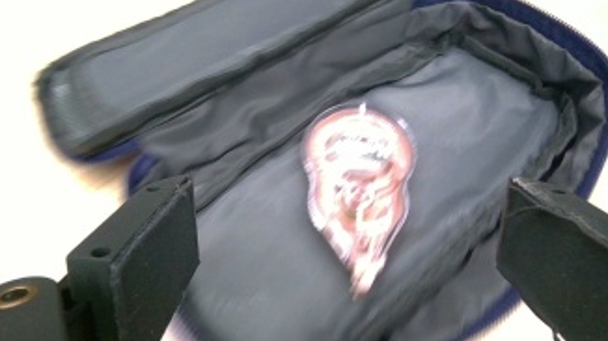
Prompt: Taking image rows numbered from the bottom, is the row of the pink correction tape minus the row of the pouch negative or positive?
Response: Negative

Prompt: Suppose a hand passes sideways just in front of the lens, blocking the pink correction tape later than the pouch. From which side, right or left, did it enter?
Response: Left

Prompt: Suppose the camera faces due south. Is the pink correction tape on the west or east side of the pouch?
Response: West

